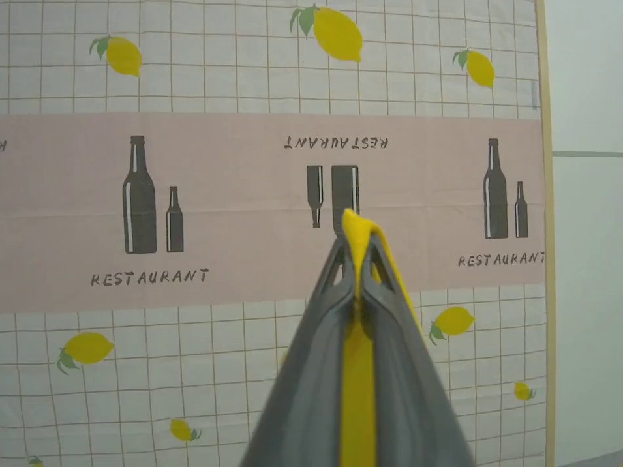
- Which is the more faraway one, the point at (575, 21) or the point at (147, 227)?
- The point at (575, 21)
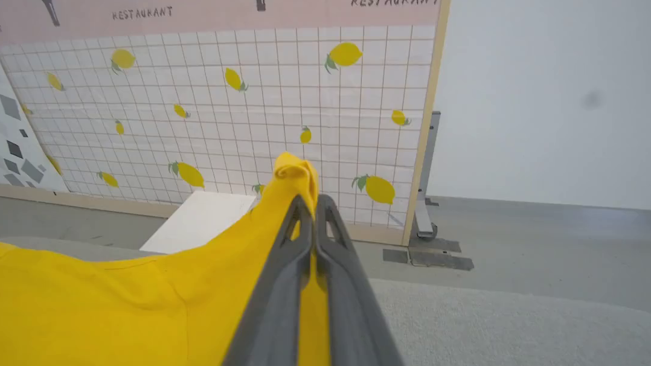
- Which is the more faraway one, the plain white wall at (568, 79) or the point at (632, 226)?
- The point at (632, 226)
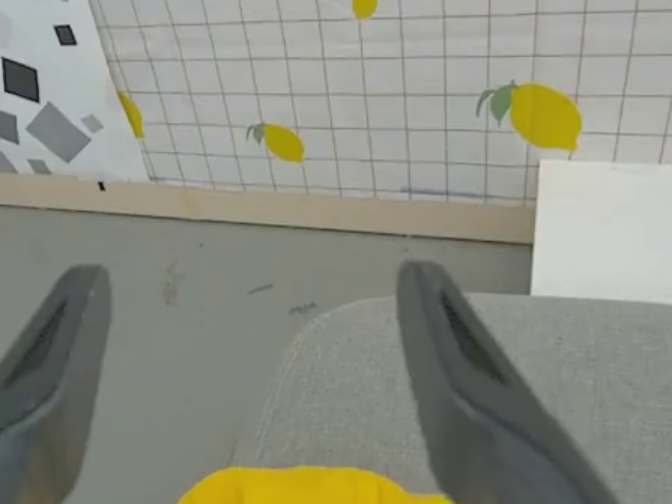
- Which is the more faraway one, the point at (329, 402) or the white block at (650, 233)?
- The white block at (650, 233)
